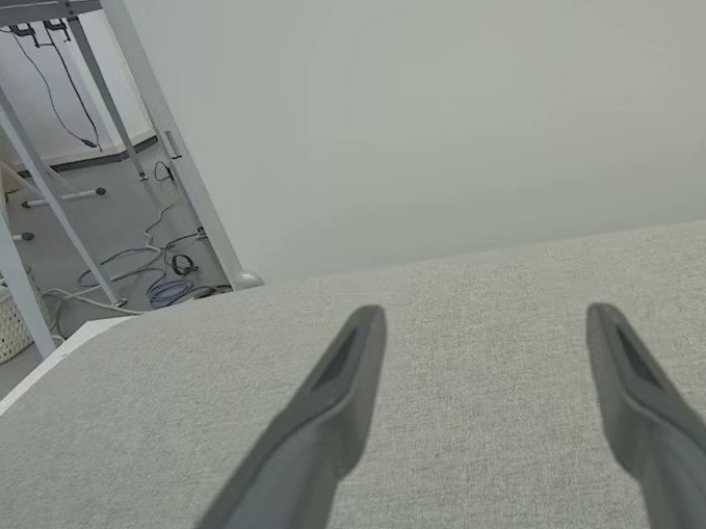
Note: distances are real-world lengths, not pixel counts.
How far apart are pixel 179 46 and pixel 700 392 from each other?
644 millimetres

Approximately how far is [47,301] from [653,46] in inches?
63.57

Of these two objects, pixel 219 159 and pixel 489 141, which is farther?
pixel 219 159

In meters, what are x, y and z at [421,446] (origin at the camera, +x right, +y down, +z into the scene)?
(0.034, 0.091, 0.248)

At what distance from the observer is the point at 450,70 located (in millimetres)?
569

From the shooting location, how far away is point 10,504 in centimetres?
32.0

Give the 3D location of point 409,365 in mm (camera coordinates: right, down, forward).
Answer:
(34, 61, 306)

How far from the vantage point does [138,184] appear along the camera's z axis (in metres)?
2.618

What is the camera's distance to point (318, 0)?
22.53 inches

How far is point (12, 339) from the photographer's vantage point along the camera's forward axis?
52.96 inches

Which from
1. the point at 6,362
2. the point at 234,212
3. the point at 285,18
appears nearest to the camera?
the point at 285,18

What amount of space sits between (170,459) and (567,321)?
0.244 meters

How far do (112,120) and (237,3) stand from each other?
224.9 cm

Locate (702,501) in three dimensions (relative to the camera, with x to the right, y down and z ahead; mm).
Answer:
(44, 30, 55)

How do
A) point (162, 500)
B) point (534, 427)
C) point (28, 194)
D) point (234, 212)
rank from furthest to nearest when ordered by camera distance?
point (28, 194)
point (234, 212)
point (162, 500)
point (534, 427)

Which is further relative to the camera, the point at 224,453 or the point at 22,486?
the point at 22,486

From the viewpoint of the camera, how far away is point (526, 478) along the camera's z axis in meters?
0.212

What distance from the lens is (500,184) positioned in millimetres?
621

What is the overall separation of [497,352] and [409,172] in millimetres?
396

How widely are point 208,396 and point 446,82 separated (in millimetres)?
422

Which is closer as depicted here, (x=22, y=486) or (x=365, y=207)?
(x=22, y=486)

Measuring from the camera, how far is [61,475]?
32.7 cm

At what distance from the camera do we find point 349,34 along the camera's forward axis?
58.2 centimetres
